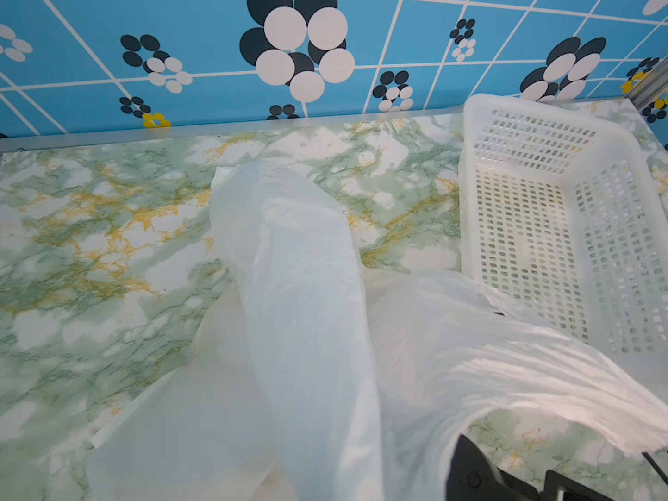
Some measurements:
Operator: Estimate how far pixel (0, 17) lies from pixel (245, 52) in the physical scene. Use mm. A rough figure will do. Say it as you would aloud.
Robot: Two hundred forty-eight millimetres.
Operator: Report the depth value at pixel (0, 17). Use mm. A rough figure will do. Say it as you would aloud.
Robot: Three hundred thirty-seven millimetres.
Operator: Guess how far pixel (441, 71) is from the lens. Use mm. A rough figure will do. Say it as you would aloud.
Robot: Four hundred ninety-six millimetres.
